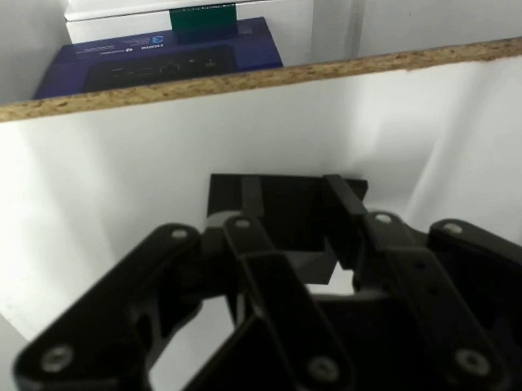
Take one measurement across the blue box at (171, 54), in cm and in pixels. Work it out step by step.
True span: about 17.5 cm
Opposite edges: (46, 72), (273, 41)
Apparent span = sqrt((273 - 46)^2 + (72 - 41)^2) = 229 px
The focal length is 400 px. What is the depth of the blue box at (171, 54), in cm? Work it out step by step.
Distance from the camera = focal length * true span / apparent span = 400 * 17.5 / 229 = 30.6 cm
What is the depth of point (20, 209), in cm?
16.5
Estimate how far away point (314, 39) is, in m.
0.377
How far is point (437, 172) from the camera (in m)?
0.171
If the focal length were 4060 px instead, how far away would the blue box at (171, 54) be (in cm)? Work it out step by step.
Distance from the camera = focal length * true span / apparent span = 4060 * 17.5 / 229 = 310.3 cm
